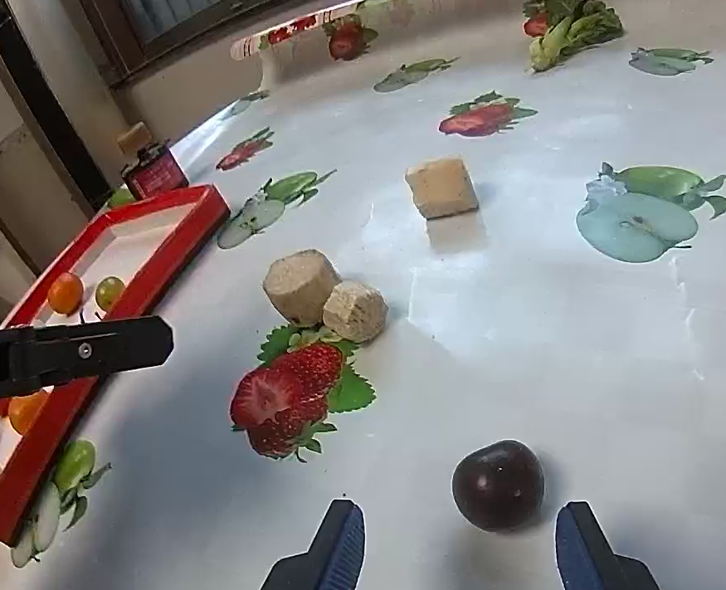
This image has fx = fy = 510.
(1) Which is closest to the camera between pixel [512, 97] and pixel [633, 98]?
Solution: Pixel [633, 98]
(2) Given 30 inches, is pixel [554, 128] nearer the camera than that?
Solution: Yep
(3) depth of pixel [456, 365]
Solution: 7.9 inches
(4) How much distance separates the camera from pixel [509, 19]?
Solution: 21.0 inches
(5) Identify whichever of pixel [116, 105] and pixel [602, 350] lies farther from the camera.
Solution: Pixel [116, 105]
(6) I want to know how far pixel [512, 97] is from pixel [456, 365].
Solution: 11.1 inches
(7) Give the 3D distance separating pixel [554, 128] and pixel [509, 19].
Solution: 12.0 inches
